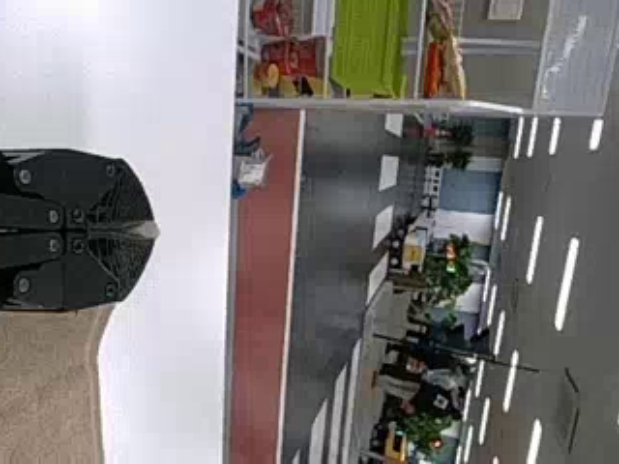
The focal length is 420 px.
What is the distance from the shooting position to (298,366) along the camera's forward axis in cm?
368.2

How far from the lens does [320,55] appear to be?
4.534ft

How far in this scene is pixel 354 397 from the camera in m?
6.477

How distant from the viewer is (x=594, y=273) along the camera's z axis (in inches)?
190.26

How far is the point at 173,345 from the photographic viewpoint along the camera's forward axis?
1.390 ft

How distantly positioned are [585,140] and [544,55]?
18.297 feet

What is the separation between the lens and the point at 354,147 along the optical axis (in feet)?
15.467

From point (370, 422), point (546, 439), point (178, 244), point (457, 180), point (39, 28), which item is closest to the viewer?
point (39, 28)

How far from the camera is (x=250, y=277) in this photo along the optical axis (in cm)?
254.1

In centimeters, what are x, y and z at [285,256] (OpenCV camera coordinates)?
(-17.9, 17.7, 306.6)

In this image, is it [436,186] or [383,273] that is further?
[436,186]

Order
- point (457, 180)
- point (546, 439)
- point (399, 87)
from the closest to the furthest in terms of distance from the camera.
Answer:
1. point (399, 87)
2. point (546, 439)
3. point (457, 180)

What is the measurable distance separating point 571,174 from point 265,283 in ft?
18.398

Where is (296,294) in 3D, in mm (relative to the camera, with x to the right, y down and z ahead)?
(-106, 515, 3439)

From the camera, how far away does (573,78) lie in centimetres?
130.5

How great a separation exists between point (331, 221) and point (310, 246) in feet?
2.007

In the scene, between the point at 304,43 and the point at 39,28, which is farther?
the point at 304,43

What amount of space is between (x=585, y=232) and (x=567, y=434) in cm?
242.0

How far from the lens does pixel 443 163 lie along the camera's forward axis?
12.796m

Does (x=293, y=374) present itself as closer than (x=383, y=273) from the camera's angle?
Yes

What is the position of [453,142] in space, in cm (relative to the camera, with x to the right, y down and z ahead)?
(425.6, -266.6, 1255.2)

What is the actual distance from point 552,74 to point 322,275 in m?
2.973

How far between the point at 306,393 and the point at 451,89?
342.0 cm
